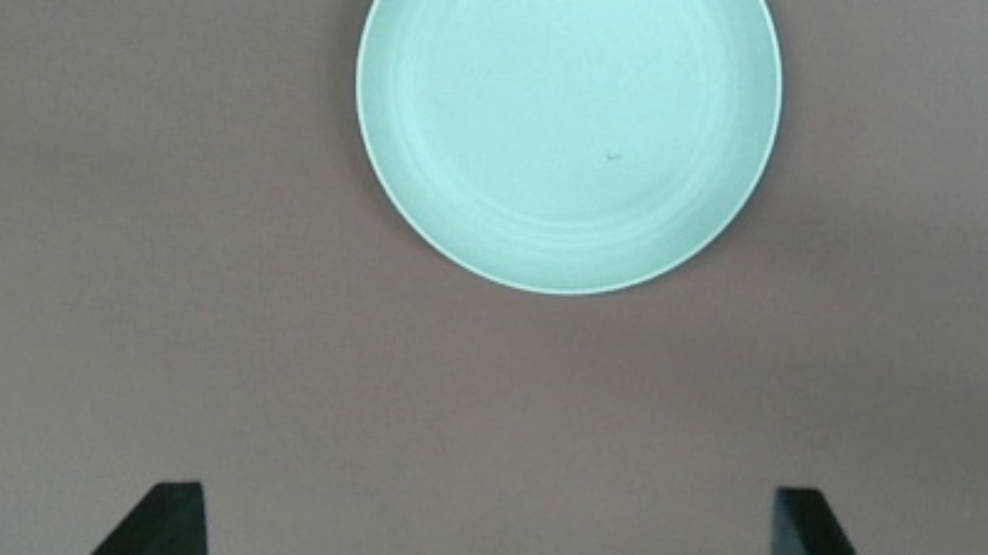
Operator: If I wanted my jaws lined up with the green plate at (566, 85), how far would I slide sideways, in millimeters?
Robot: Estimate: 17 mm to the right.
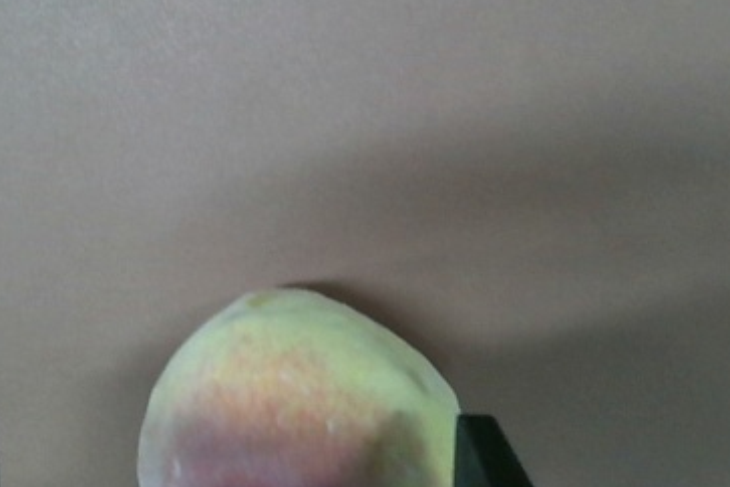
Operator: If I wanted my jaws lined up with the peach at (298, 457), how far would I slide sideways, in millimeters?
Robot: Estimate: 14 mm to the right.
